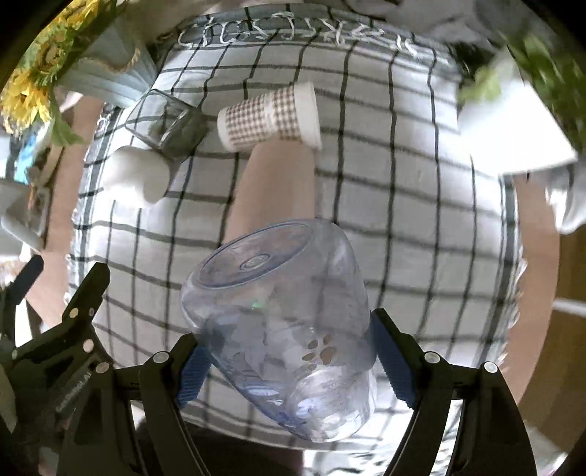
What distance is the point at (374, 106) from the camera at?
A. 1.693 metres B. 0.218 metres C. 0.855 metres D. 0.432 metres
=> B.
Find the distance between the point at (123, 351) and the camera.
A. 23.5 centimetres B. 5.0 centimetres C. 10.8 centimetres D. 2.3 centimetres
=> A.
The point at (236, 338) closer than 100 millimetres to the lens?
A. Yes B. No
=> A.
